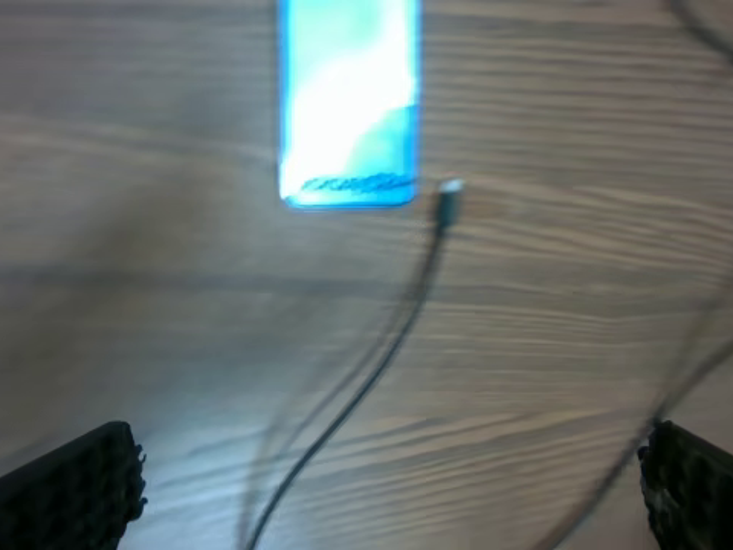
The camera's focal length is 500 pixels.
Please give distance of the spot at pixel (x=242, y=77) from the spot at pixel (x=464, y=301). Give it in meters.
0.189
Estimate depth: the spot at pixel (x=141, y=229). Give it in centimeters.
26.6
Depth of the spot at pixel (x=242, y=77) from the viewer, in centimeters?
26.6
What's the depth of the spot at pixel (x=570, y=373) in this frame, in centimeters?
35.9
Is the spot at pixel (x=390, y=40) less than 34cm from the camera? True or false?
True.
